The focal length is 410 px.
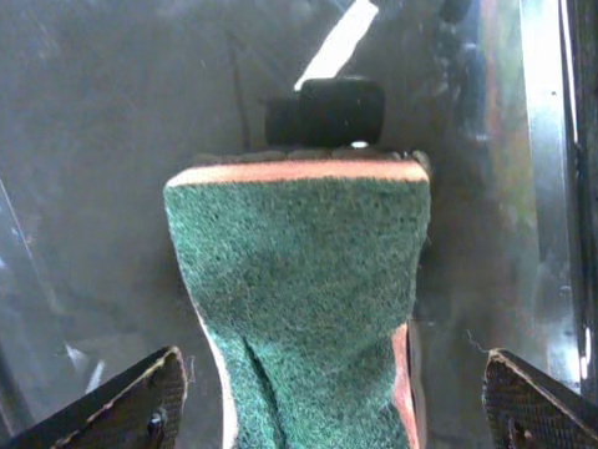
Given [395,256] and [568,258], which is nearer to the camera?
[395,256]

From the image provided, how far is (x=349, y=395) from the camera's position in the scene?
0.298ft

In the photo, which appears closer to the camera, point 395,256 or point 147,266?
point 395,256

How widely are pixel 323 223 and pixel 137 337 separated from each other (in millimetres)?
73

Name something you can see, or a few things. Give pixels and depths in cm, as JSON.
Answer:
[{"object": "sponge", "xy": [300, 287], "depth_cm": 8.5}]

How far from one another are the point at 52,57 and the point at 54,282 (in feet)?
0.195

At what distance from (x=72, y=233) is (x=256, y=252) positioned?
60 mm

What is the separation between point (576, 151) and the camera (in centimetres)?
9.9

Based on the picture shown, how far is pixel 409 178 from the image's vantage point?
0.079 metres

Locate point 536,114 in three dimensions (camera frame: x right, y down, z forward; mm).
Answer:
(62, -29, 100)

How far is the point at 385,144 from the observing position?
0.104 metres

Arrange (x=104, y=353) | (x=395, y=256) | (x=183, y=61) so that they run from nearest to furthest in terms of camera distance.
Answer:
(x=395, y=256) → (x=183, y=61) → (x=104, y=353)

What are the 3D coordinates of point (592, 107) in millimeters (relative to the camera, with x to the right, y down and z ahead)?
(71, -28, 91)

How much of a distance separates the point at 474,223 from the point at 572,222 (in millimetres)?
27

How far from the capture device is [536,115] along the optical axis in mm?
100

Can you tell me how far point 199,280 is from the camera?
0.293 feet

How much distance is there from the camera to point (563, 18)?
92mm

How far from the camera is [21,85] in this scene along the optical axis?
0.348 ft
